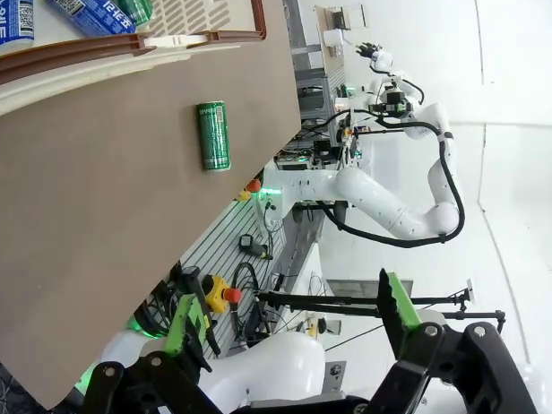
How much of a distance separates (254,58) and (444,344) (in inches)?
33.97

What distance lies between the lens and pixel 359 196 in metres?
1.008

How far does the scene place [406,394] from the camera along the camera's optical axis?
0.070 meters

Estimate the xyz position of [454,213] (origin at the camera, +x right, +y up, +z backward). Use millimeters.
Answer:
(580, -20, -949)

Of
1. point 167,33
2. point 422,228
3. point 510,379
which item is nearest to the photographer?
point 510,379

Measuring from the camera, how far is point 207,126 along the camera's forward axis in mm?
582

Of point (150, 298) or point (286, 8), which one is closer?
point (150, 298)

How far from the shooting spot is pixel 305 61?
339.1 cm

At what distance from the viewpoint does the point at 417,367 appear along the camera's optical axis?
0.259 ft

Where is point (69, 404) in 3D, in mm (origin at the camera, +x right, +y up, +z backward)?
(-378, -360, -430)

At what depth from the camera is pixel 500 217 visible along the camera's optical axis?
3905 mm

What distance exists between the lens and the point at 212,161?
0.597 metres

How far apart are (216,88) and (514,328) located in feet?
11.099

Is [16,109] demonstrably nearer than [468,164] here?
Yes

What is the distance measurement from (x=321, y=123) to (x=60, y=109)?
2539 millimetres

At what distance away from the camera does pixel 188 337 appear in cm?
11.5

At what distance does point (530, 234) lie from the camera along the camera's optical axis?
3.447 meters

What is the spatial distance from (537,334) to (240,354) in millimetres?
3317

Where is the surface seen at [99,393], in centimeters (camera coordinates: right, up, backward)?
(-5.6, -5.9, -8.1)

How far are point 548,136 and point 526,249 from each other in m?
1.792

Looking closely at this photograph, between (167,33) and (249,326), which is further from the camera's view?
(249,326)

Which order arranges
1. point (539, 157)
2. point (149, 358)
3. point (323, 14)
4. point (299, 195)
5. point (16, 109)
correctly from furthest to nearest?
point (539, 157), point (323, 14), point (299, 195), point (16, 109), point (149, 358)

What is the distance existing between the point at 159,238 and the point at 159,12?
0.356 metres
